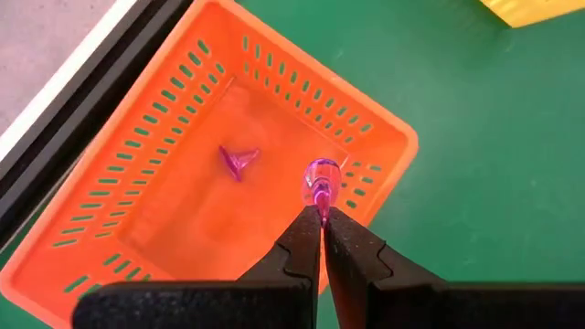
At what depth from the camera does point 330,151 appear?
179mm

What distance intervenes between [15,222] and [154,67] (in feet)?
0.467

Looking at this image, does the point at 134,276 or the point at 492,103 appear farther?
the point at 492,103

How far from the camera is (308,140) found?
17.8 cm

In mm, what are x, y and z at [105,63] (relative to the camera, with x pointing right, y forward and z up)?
(-111, 171, 61)

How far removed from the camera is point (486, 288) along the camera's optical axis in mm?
35

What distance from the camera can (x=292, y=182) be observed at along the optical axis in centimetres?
17.8

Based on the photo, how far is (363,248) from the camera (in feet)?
0.239

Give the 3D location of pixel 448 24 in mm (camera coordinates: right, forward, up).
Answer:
(97, 186, 91)

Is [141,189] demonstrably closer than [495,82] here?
Yes

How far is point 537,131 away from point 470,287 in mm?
208

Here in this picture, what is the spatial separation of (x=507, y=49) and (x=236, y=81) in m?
0.173

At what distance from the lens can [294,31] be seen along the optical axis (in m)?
0.182

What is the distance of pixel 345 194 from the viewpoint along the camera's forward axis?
157 millimetres

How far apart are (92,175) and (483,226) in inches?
8.66

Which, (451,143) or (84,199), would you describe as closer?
(84,199)

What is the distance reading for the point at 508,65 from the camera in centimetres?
18.8

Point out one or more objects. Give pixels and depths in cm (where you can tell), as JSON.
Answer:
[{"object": "purple witch-hat trinket", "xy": [321, 183]}, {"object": "orange basket", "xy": [109, 242], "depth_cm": 16.5}]
